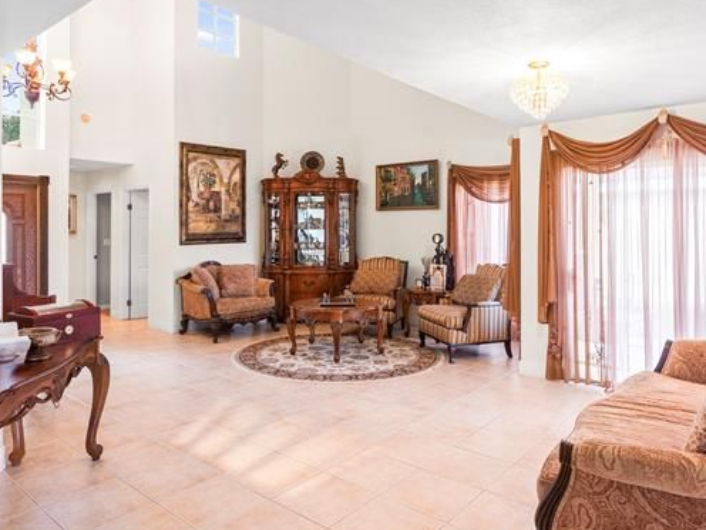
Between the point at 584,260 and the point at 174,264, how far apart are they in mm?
4981

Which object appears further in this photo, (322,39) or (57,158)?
(57,158)

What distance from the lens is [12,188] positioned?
5.60 metres

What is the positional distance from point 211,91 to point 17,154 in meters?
2.59

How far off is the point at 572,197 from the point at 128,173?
236 inches

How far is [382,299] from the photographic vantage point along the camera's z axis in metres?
6.44

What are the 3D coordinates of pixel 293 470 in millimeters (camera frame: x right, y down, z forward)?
(-344, 1172, 3005)

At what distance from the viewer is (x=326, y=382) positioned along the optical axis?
184 inches

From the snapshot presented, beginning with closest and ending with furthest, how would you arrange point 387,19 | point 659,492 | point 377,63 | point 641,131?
1. point 659,492
2. point 387,19
3. point 377,63
4. point 641,131

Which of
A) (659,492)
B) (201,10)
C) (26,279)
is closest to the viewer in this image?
(659,492)

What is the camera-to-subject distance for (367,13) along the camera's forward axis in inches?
90.5

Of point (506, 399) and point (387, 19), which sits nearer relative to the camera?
point (387, 19)

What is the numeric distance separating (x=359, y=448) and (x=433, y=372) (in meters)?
1.90

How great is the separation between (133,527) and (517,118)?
13.6ft

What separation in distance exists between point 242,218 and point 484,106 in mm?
4316

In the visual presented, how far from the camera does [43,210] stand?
5716 mm

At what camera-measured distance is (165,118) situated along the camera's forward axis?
6.68 meters

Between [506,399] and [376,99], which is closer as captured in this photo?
[506,399]

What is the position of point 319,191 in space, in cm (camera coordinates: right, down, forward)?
(-49, -109, 728)

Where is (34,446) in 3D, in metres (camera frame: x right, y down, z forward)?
(-2.02, 1.14, 3.26)

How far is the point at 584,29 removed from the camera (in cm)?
250

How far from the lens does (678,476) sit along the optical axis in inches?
65.5

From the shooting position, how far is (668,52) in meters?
2.82
